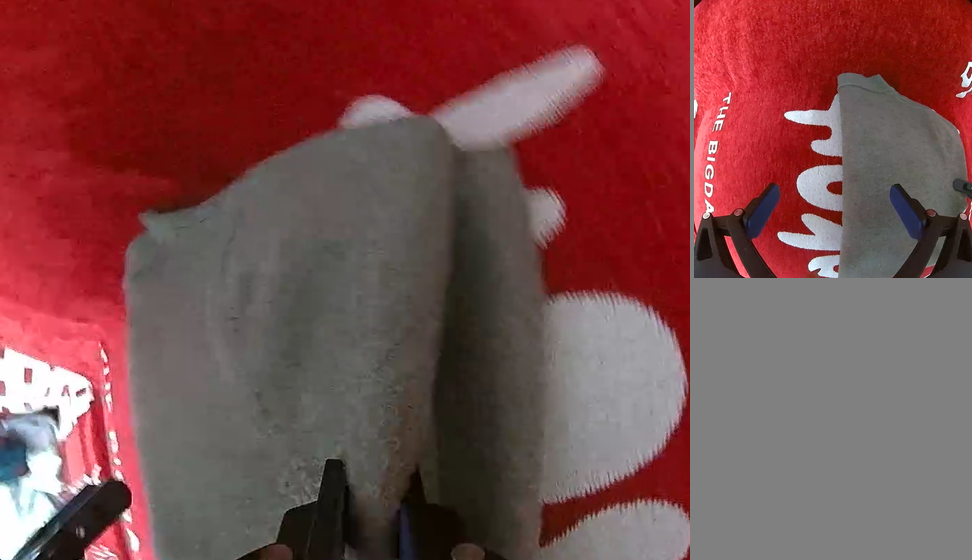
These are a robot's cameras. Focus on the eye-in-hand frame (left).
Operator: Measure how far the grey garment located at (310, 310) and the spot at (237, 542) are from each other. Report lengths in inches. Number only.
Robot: 4.4
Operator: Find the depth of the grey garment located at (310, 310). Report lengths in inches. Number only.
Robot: 6.1
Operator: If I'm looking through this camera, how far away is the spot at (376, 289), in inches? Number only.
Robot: 5.3
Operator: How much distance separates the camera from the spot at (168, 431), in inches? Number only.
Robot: 8.6
